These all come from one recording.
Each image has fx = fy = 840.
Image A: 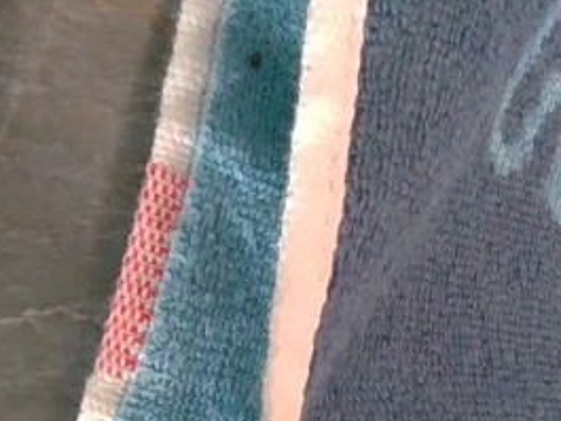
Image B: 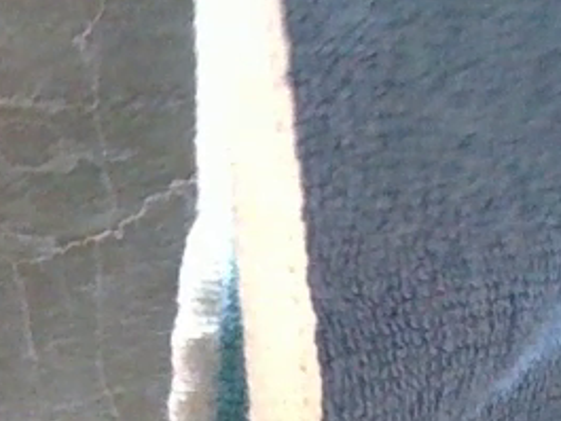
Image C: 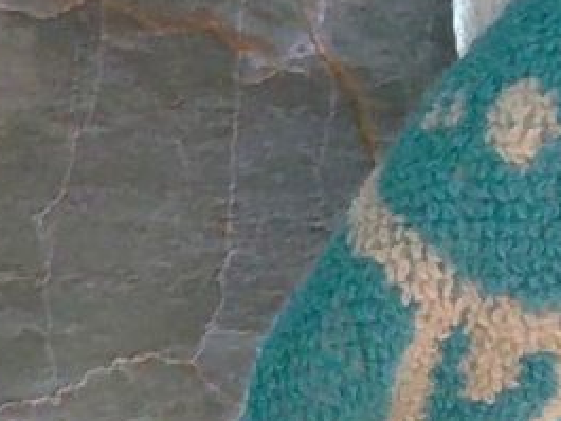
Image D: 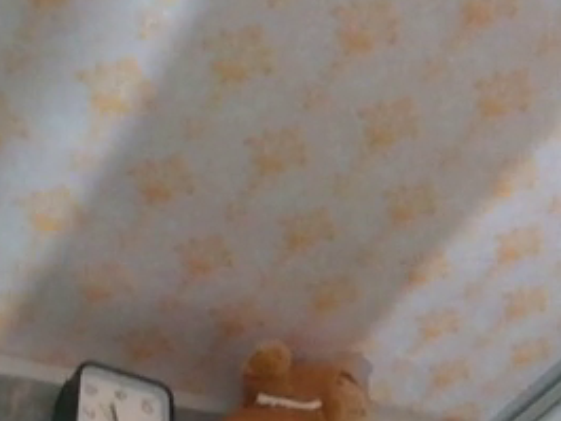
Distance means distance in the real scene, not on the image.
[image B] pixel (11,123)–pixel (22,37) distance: 1.1 cm.
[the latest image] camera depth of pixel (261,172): 69.6 cm.
